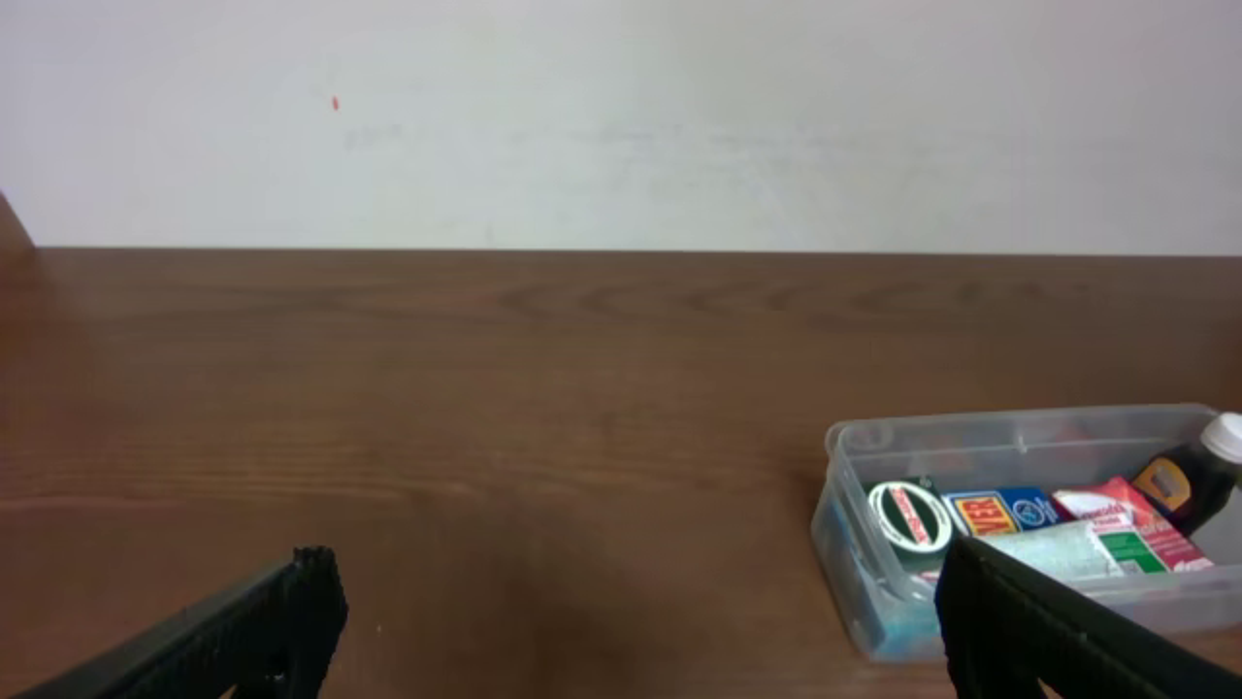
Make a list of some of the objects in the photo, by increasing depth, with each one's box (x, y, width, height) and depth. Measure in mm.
clear plastic bin: [811, 406, 431, 256]; 365 mm
red packet: [1054, 478, 159, 95]; 418 mm
dark bottle with white cap: [1131, 414, 111, 122]; 445 mm
blue and yellow box: [943, 487, 122, 49]; 462 mm

